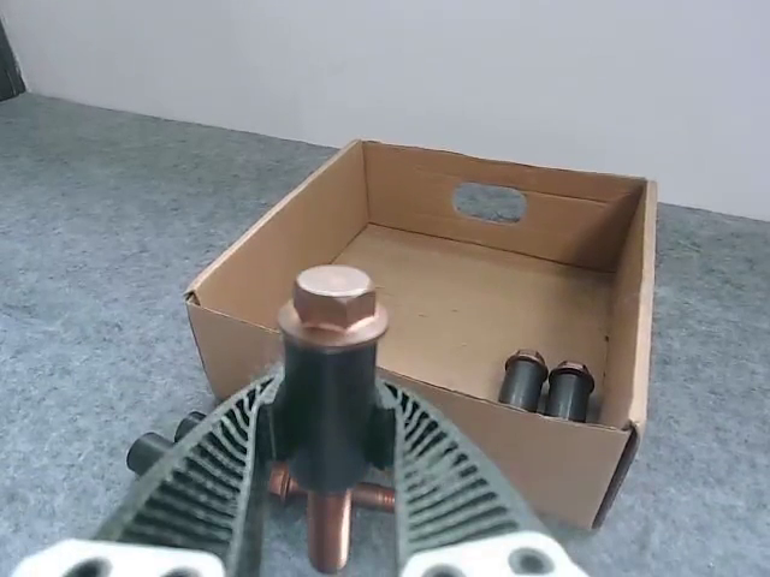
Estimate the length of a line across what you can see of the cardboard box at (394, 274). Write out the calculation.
Actual size ~ 18.3 cm
Edge pixels: (255, 225), (648, 365)
Size in pixels = sqrt((648 - 255)**2 + (365 - 225)**2) = 417 px
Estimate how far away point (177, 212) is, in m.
0.421
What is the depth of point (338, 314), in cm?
10.0
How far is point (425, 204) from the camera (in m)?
0.371
